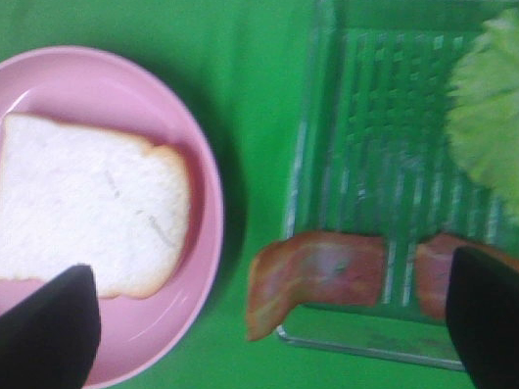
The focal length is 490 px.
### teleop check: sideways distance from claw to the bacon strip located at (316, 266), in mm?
Should be 35 millimetres to the right.

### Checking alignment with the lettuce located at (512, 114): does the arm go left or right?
right

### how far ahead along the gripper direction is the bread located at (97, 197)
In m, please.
Roughly 0.173 metres.

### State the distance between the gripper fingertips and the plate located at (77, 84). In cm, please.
Approximately 24.8 centimetres.

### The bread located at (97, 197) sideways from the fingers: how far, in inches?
Something like 3.8 inches to the left.

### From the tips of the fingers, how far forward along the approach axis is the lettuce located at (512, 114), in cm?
Roughly 15.1 centimetres.

